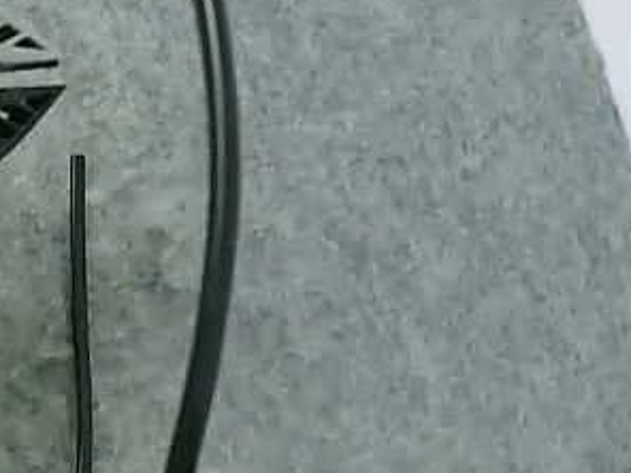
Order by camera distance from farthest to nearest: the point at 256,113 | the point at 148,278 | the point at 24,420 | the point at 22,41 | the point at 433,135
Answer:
the point at 433,135 > the point at 256,113 > the point at 148,278 > the point at 24,420 > the point at 22,41

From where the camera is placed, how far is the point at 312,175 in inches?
15.58

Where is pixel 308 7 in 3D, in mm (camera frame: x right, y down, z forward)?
(-4, -95, 415)

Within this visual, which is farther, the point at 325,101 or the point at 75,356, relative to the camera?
the point at 325,101

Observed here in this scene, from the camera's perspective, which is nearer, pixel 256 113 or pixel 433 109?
pixel 256 113

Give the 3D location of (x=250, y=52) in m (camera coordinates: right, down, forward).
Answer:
(-0.026, -0.073, 0.395)

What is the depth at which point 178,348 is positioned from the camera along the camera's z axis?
1.137ft

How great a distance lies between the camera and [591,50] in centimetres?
49.6

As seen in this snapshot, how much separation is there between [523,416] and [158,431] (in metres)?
0.170

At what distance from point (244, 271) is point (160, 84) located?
0.078 metres

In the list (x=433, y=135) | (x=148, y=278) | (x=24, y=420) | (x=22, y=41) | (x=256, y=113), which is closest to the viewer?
(x=22, y=41)

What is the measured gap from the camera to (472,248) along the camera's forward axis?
0.429 meters

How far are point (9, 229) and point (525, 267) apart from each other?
0.756ft

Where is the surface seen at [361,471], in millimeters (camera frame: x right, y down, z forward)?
(18, 92, 372)

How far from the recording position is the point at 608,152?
19.11 inches

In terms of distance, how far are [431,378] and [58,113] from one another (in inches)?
7.19

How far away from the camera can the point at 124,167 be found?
0.354m

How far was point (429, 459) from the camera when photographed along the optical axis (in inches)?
15.36

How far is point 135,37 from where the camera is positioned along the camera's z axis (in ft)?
1.214

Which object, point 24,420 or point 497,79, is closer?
point 24,420

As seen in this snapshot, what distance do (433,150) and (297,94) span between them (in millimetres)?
69

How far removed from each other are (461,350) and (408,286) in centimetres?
3.7

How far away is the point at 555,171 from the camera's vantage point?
465 mm
